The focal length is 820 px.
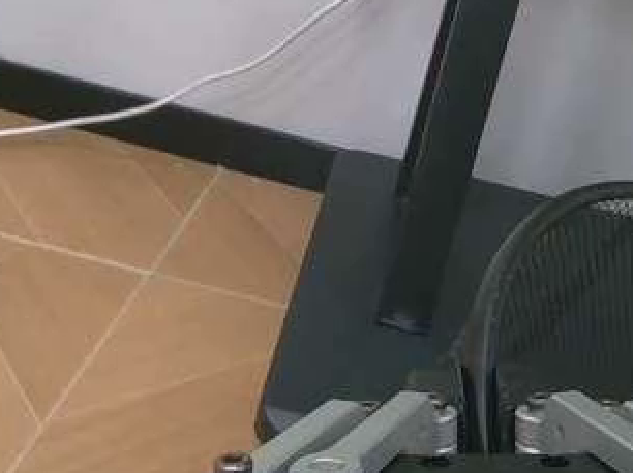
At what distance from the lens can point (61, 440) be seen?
1.989 ft

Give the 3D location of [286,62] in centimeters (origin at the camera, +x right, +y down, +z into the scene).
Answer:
(-3.2, -19.5, 91.7)

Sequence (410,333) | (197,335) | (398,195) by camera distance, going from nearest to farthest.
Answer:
(410,333) < (197,335) < (398,195)

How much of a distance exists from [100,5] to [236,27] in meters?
0.154

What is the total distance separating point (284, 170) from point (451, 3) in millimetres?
338

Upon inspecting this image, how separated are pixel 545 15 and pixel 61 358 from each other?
1.867 ft

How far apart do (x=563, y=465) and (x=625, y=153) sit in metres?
0.798

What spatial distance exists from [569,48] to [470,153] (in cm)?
33.6

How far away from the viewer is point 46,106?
3.251ft

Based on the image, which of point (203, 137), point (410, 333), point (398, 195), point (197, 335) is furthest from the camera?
point (203, 137)

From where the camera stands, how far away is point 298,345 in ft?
1.953

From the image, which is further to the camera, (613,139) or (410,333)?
(613,139)

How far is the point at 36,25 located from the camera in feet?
3.139

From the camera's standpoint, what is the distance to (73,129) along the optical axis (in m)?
0.999

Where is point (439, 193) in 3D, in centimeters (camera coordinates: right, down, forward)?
(9.1, -3.2, 59.2)

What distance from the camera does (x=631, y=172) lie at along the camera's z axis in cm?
90.3

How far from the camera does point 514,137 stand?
0.902 metres

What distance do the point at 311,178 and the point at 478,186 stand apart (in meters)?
0.206

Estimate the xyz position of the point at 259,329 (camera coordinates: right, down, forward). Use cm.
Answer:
(-4.8, 8.3, 74.8)

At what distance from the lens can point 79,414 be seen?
63.1 cm

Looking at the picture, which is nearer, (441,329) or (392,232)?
(441,329)

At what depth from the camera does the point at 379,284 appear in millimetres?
678

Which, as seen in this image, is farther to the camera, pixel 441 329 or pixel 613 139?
pixel 613 139
